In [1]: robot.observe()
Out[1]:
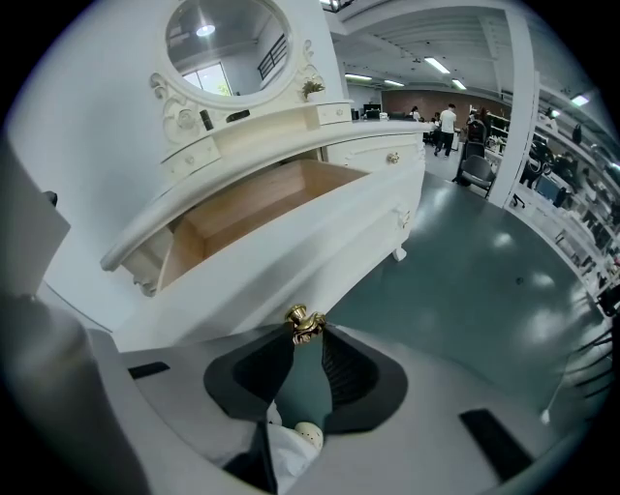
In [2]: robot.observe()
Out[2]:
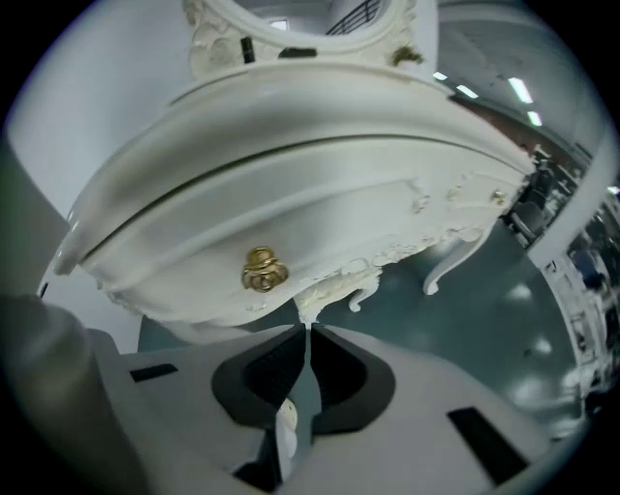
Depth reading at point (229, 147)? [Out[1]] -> ~388 mm
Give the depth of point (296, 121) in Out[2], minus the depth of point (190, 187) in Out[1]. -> -109 mm
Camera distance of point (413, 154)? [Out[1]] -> ~370 mm
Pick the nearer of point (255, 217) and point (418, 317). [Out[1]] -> point (255, 217)
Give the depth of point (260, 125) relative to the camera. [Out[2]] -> ~47 mm
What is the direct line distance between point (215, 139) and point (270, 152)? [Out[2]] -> ~27 mm
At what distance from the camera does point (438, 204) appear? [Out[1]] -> ~1146 mm
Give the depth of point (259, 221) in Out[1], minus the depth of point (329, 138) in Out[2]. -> 226 mm
